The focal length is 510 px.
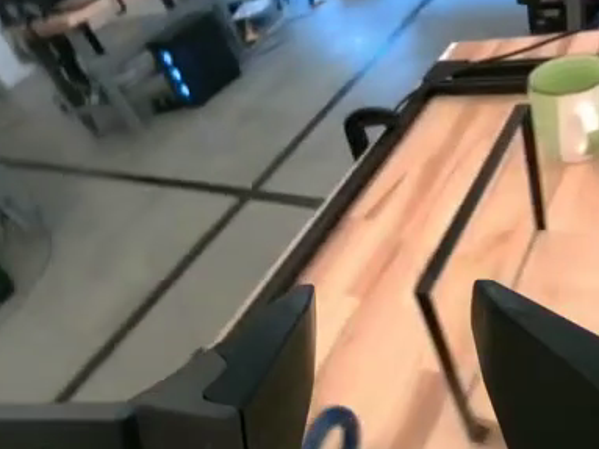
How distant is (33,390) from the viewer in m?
2.01

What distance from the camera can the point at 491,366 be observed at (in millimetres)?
91

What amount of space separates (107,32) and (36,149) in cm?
115.8

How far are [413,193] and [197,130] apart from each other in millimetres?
2846

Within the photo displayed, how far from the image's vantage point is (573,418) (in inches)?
2.54

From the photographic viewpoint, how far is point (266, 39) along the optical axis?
4.22m

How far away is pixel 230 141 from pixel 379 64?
1026mm

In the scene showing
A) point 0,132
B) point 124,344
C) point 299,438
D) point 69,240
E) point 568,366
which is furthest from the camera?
point 0,132

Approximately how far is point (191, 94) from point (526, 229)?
129.20 inches

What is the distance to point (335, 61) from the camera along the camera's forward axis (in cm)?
337.6

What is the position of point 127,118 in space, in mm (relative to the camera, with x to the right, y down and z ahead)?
(-1158, -725, 3538)

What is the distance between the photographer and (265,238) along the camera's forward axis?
85.53 inches

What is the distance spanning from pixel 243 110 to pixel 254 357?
10.955 feet

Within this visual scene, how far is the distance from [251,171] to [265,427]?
262.0 centimetres

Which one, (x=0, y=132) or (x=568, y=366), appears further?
(x=0, y=132)

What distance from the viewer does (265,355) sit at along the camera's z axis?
73 millimetres

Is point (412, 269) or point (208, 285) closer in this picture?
point (412, 269)

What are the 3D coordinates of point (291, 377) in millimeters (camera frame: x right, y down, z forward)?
(-1, 24, 81)

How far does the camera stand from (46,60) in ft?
11.58

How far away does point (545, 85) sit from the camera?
1.813 feet

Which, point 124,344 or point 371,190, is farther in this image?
point 124,344

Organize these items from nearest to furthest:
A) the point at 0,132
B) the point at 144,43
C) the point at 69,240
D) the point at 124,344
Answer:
the point at 124,344 → the point at 69,240 → the point at 144,43 → the point at 0,132

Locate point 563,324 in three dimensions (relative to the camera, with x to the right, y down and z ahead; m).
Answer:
(0.043, 0.016, 0.079)
